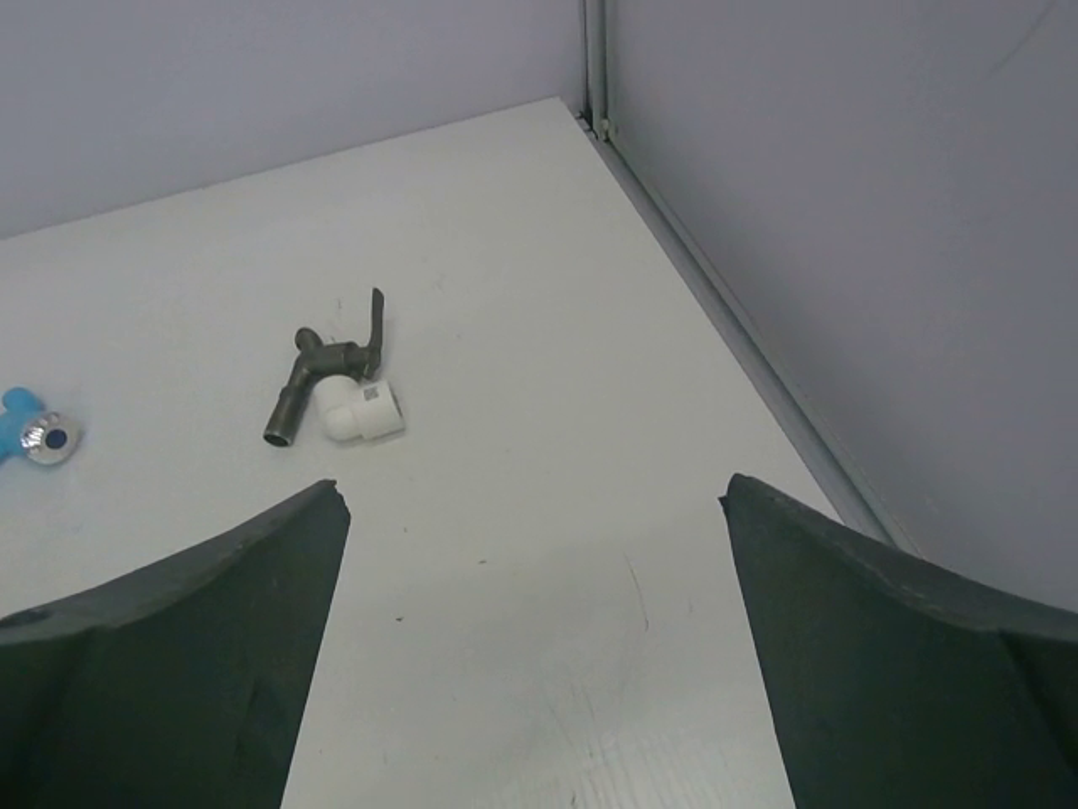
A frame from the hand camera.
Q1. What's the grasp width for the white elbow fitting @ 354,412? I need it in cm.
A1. Roughly 5.4 cm.

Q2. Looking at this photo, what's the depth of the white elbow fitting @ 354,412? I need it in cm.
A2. Roughly 45.4 cm.

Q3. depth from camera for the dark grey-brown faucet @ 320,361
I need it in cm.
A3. Roughly 49.2 cm.

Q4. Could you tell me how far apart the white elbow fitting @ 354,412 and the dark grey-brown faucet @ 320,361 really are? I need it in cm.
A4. Roughly 6.5 cm.

